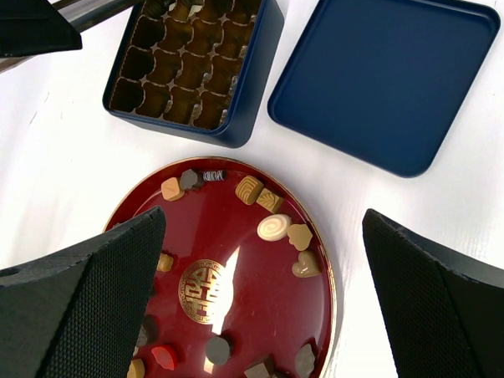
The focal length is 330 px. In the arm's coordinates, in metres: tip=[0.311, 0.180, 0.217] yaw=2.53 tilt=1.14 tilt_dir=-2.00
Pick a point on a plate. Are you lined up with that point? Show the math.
Plate: pixel (253, 303)
Where the gripper would land, going straight down: (336, 237)
Error right in the image ≈ -0.089 m
Error up in the image ≈ -0.068 m
Image right, in the arm's axes = (cos(yaw), sin(yaw)) = (cos(2.53), sin(2.53)) = (-0.819, 0.574)
Image up, in the arm's axes = (-sin(yaw), cos(yaw)) = (-0.574, -0.819)
Move = error right × image right + error up × image up = -0.089 × (-0.819, 0.574) + (-0.068) × (-0.574, -0.819) = (0.112, 0.005) m
Goal = tip + move = (0.311, 0.180) + (0.112, 0.005) = (0.423, 0.185) m
Length of the move = √(0.112² + 0.005²) = 0.112 m
Lined up (within 0.02 m)? 0.112 ≥ 0.02, so no
